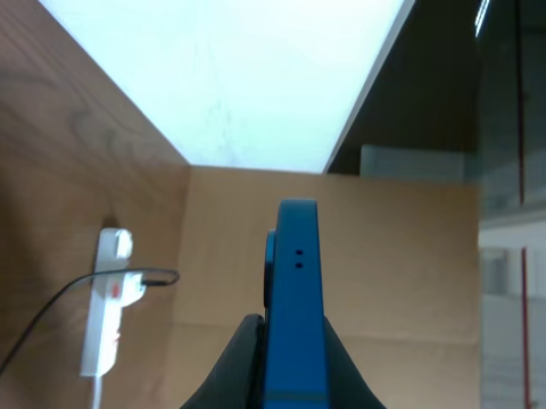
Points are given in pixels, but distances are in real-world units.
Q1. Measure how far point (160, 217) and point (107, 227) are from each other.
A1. 24.2cm

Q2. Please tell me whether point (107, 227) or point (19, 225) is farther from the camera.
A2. point (107, 227)

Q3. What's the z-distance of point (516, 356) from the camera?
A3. 269.3cm

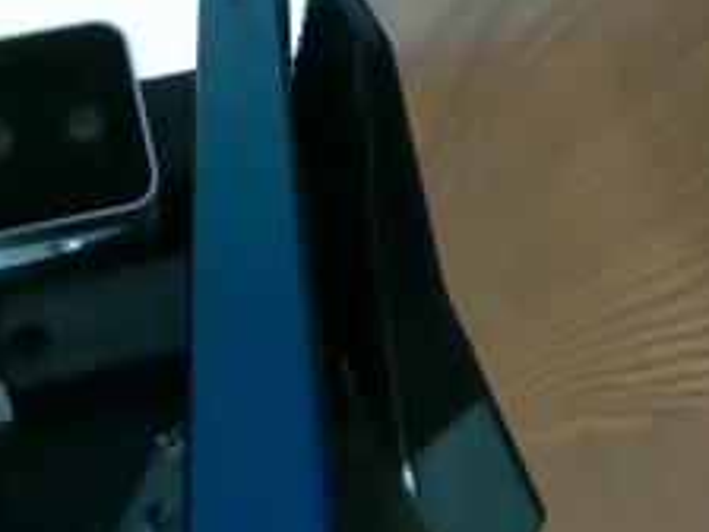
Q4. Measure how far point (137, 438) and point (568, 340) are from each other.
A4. 51.0cm

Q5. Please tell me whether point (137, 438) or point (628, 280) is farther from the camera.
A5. point (628, 280)

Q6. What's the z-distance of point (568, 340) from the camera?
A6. 64.6cm

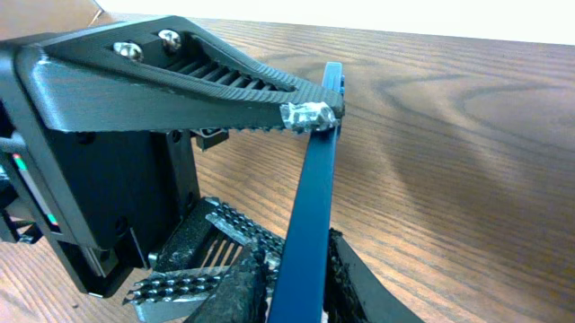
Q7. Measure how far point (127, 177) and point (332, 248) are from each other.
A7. 8.0cm

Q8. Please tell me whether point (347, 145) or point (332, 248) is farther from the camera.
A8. point (347, 145)

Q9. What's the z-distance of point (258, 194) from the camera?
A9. 35.0cm

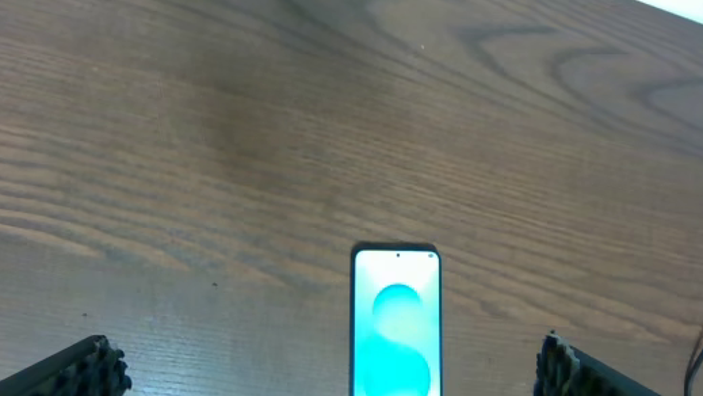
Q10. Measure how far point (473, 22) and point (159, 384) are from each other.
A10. 40.6cm

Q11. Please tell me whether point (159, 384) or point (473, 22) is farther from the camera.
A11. point (473, 22)

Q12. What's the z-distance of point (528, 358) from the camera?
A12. 38.5cm

